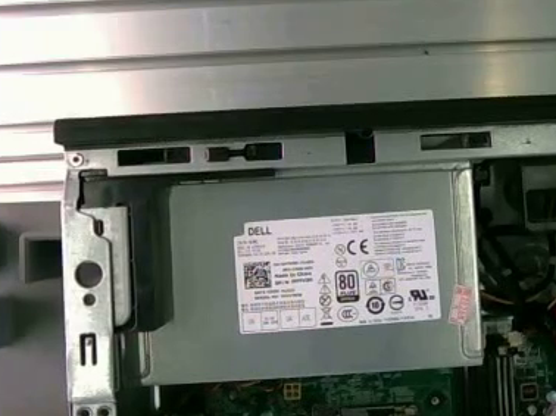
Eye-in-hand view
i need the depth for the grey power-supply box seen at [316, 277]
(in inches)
about 8.8 inches
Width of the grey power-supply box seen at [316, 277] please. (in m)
about 0.076 metres
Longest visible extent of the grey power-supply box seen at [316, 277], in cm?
about 11.6 centimetres
